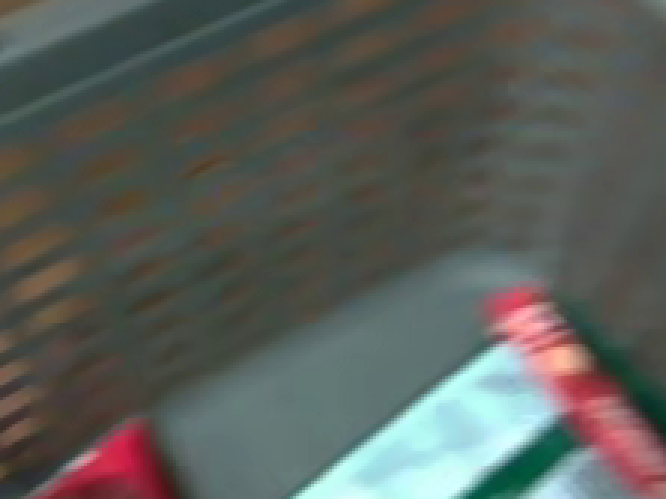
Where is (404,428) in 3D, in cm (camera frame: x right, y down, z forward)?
(3.5, 8.9, 47.8)

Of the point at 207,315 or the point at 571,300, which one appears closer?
the point at 207,315

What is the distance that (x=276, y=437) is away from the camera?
481mm

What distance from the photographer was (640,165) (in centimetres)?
42.3

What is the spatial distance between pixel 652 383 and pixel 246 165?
0.234m

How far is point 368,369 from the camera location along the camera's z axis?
50.1cm

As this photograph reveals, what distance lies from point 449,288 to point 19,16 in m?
0.290

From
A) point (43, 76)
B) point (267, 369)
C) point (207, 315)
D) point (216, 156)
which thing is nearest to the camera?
point (43, 76)

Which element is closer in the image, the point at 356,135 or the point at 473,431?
the point at 356,135

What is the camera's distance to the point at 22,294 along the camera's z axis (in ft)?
1.213

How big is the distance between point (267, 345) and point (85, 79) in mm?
213

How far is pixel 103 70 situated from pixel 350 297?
0.223 meters

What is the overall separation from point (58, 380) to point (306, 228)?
12.9cm

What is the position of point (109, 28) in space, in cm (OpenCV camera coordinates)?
(-7.0, -6.9, 30.6)

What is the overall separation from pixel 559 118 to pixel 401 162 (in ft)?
0.249

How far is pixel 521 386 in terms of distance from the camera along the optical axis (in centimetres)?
48.7

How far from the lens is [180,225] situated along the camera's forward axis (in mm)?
391

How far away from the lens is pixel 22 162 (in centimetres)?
32.3

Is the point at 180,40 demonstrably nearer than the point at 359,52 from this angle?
Yes

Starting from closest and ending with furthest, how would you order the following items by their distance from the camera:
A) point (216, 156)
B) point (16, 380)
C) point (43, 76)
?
1. point (43, 76)
2. point (216, 156)
3. point (16, 380)

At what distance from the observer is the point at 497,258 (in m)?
0.528

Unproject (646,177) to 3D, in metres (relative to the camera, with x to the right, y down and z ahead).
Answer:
(0.136, -0.031, 0.423)

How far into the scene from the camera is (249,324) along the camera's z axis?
0.473m
